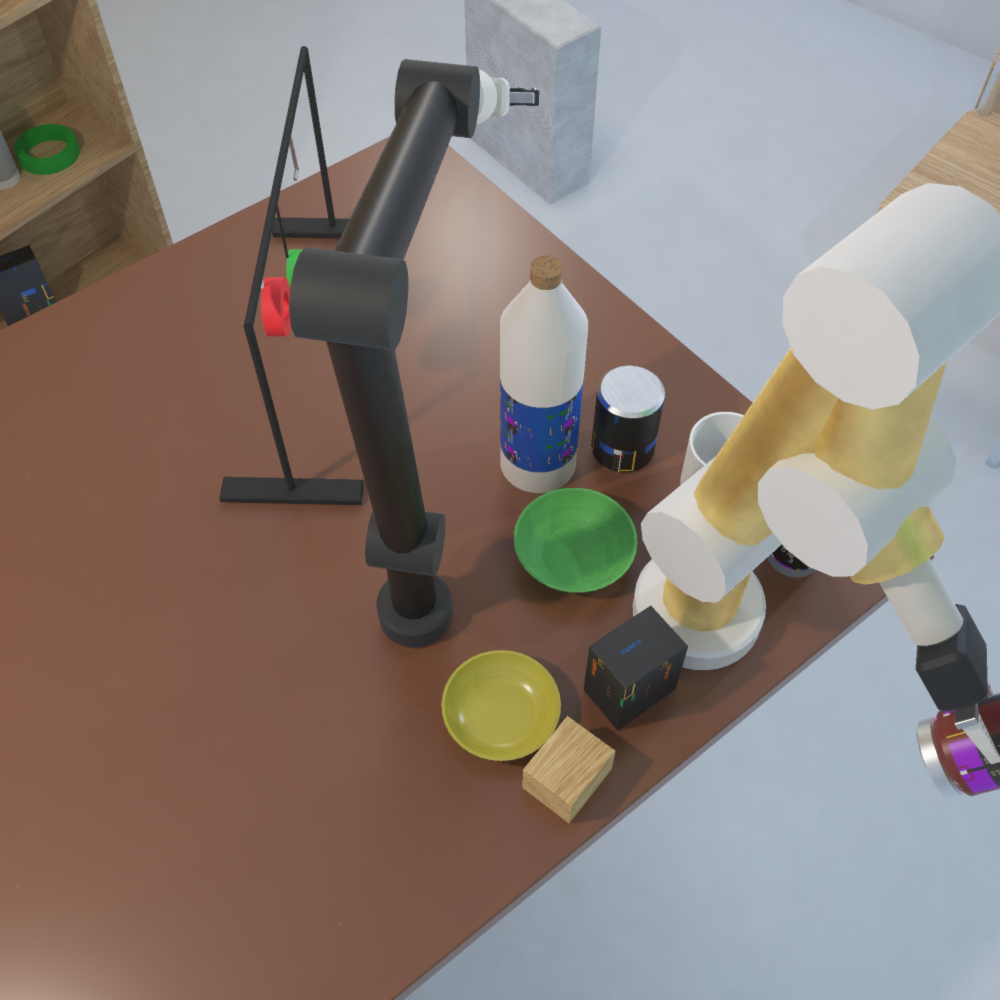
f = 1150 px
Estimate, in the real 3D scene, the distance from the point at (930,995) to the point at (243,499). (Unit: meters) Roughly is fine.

1.3

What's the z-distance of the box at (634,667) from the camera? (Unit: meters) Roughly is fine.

1.1

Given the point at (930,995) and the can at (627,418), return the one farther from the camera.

point at (930,995)

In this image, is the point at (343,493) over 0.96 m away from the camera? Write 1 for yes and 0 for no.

1

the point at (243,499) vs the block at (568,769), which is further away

point at (243,499)

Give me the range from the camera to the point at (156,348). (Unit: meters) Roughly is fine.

1.4

